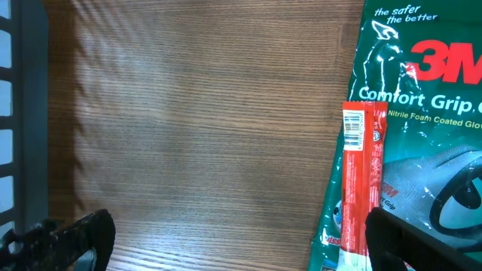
The distance from the camera to the barcode strip is 19 centimetres.
I need to move sideways to line up with the green glove pack, and the move is 13 centimetres to the right.
The gripper's remaining advance to be level with the green glove pack is 12 centimetres.
Aiming the tool tip at the barcode strip without moving forward requires 9 centimetres to the right and 0 centimetres up.
